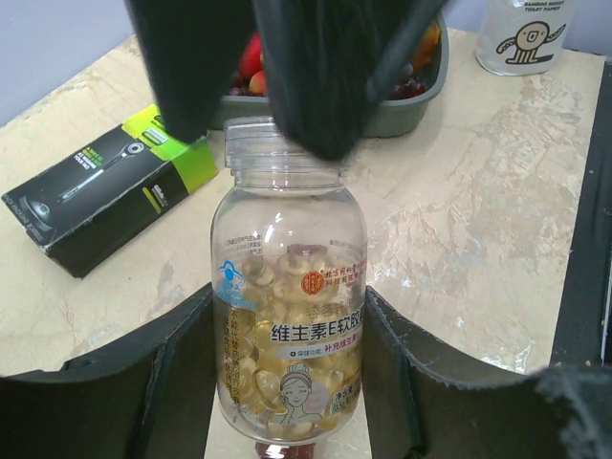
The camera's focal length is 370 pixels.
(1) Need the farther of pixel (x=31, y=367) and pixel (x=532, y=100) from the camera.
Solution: pixel (x=532, y=100)
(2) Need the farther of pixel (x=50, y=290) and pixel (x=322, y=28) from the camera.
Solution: pixel (x=50, y=290)
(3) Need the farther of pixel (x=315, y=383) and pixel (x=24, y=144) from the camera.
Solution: pixel (x=24, y=144)
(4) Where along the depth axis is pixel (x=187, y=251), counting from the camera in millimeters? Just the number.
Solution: 370
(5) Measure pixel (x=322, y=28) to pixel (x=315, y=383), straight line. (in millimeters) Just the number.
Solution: 92
